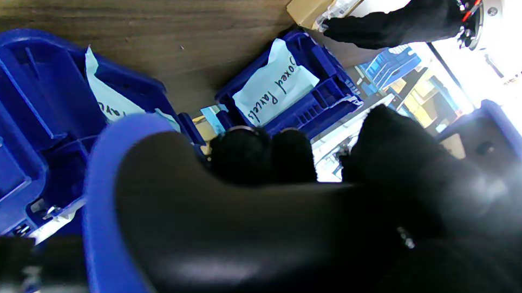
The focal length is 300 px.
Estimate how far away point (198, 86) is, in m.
0.468
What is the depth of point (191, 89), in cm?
46.1
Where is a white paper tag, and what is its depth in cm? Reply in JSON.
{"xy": [282, 81], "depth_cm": 47.0}
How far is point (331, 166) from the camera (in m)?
0.795
